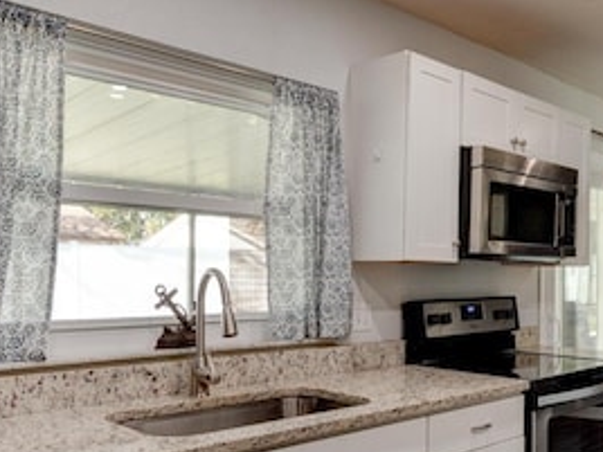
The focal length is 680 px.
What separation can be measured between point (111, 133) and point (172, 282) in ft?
1.67

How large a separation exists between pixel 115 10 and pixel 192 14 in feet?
0.84

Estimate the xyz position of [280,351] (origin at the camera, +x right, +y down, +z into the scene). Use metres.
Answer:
(-0.06, 0.46, 2.47)

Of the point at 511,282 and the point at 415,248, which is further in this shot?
the point at 511,282

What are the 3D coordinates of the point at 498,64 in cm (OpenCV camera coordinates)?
(102, -83, 342)

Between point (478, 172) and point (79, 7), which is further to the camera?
point (478, 172)

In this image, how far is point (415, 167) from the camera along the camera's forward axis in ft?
8.46

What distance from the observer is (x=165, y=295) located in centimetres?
229

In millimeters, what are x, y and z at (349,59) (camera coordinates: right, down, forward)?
(211, -668, 2781)

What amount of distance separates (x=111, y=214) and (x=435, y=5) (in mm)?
1598

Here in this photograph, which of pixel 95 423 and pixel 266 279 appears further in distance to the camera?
pixel 266 279

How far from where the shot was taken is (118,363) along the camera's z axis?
6.98 feet

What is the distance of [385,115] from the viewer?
262 centimetres

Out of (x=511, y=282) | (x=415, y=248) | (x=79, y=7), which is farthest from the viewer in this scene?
(x=511, y=282)

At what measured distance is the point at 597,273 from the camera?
13.7 ft

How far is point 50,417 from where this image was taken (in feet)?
6.26

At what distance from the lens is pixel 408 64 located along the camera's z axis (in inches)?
101

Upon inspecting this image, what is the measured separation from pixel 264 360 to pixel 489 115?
1392mm

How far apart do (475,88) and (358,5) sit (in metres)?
0.59

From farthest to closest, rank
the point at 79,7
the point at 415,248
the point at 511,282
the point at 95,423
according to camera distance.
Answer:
the point at 511,282 > the point at 415,248 > the point at 79,7 > the point at 95,423

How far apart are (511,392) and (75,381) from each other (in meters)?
1.41

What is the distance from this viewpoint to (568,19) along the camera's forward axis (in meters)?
2.88

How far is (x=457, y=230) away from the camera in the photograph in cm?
273
